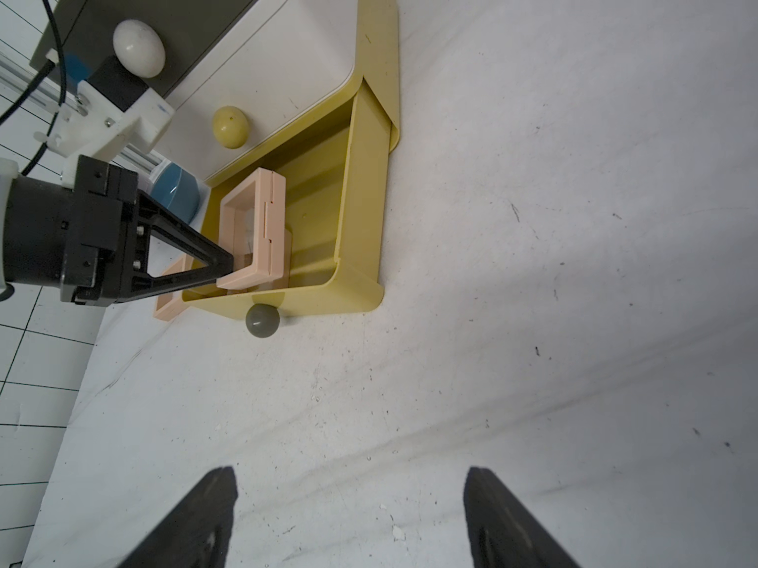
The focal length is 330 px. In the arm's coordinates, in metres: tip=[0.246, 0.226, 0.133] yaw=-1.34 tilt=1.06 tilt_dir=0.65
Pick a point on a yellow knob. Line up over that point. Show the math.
Yellow knob: at (231, 124)
Where the gripper would land: (480, 481)
Offset right in the picture ≈ -0.116 m
Offset up in the picture ≈ 0.227 m
Picture right, in the arm's axes = (cos(yaw), sin(yaw)) = (cos(-1.34), sin(-1.34)) = (0.229, -0.973)
Picture up, in the arm's axes = (-sin(yaw), cos(yaw)) = (0.973, 0.229)
Move = offset right · picture right + offset up · picture up = -0.116 · (0.229, -0.973) + 0.227 · (0.973, 0.229) = (0.194, 0.165) m
Target = tip + move = (0.246, 0.226) + (0.194, 0.165) = (0.440, 0.391) m
Distance to move = √(0.194² + 0.165²) = 0.255 m
Lined up to begin with (within 0.02 m)? 0.255 ≥ 0.02, so no
